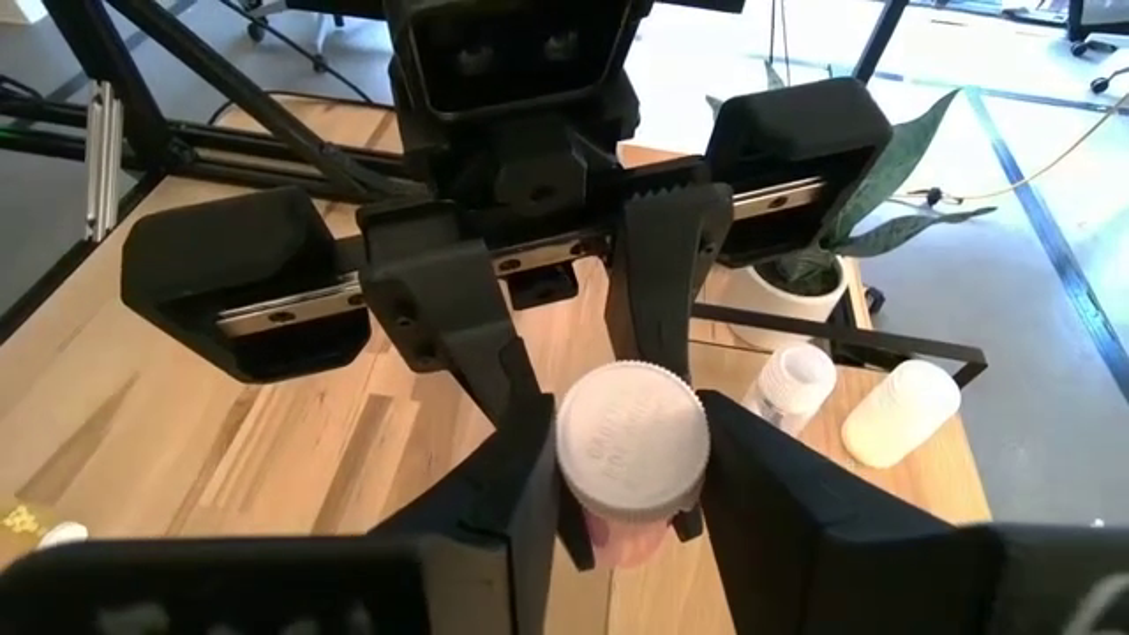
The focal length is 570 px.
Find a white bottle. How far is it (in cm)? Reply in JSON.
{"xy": [911, 403], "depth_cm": 27.3}
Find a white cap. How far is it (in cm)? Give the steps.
Position in the image: (632, 433)
Edges: (632, 362), (632, 521)
Span in pixels = 521 - 362 = 159 px
Physical span ≈ 2.6 cm
Distance = focal length × physical span / span in pixels = 570 × 2.6 / 159 = 9.3 cm
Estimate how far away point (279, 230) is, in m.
0.157
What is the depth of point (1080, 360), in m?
1.733
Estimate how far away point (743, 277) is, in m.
0.522
